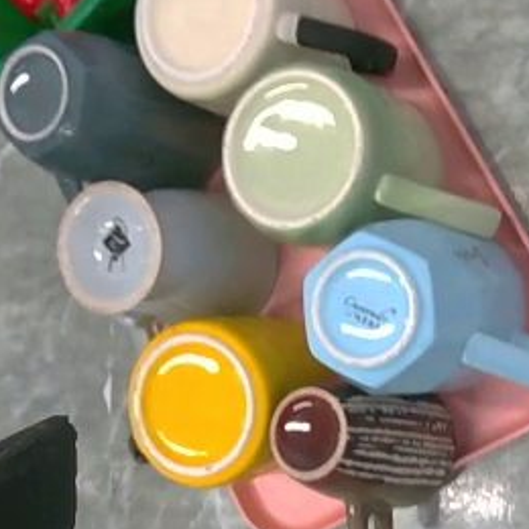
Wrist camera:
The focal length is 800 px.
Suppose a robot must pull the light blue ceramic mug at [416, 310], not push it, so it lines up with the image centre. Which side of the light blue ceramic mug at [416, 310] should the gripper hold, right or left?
left
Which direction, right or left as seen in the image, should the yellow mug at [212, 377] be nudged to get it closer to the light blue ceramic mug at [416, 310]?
right
